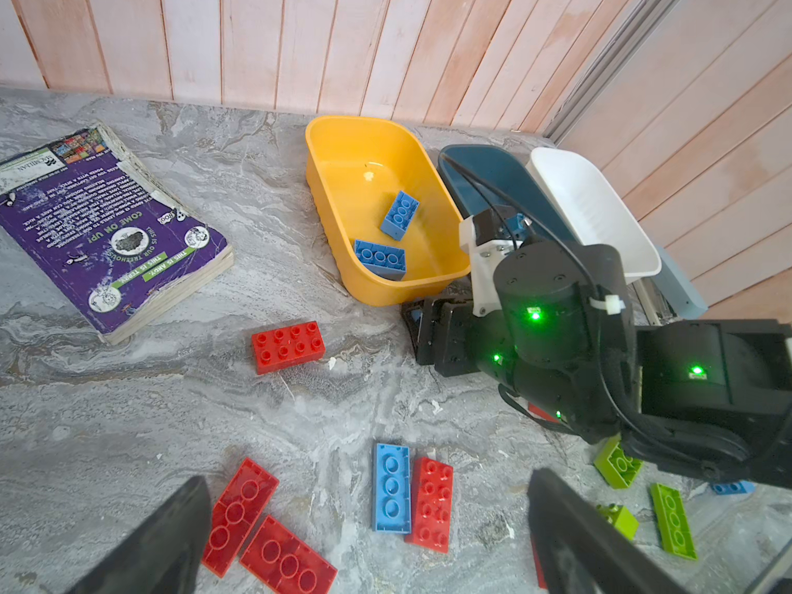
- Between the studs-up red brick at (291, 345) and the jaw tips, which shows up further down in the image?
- In the image, the jaw tips appear further down.
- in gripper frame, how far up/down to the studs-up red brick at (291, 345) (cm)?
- It's 10.5 cm down.
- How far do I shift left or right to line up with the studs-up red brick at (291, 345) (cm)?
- Roughly 7.1 cm left.
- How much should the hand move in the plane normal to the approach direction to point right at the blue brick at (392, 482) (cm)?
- Move the gripper 2.2 cm right and 19.6 cm down.
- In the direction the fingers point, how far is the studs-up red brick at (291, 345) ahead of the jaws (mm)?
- 215 mm in the pointing direction.
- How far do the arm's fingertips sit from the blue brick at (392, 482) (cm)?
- About 24.6 cm straight-line.
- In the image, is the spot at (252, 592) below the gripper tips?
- Yes.
